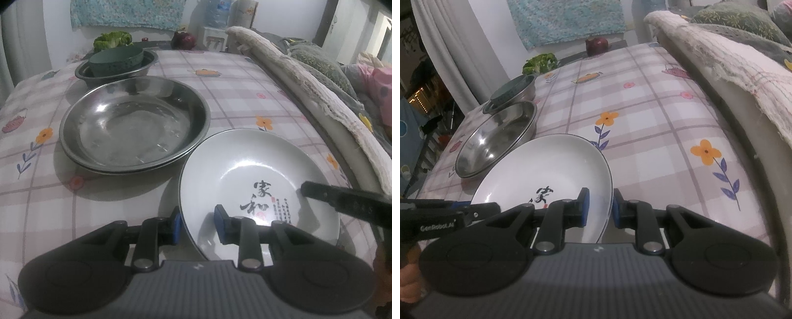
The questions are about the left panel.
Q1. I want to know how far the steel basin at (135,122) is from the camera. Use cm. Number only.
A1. 24.9

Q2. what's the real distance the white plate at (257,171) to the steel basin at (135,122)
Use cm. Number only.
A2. 18.1

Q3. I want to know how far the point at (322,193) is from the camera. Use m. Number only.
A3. 0.162

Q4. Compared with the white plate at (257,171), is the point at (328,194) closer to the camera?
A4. yes

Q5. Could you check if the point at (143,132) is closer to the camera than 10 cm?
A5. no

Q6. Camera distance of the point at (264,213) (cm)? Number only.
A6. 18.4

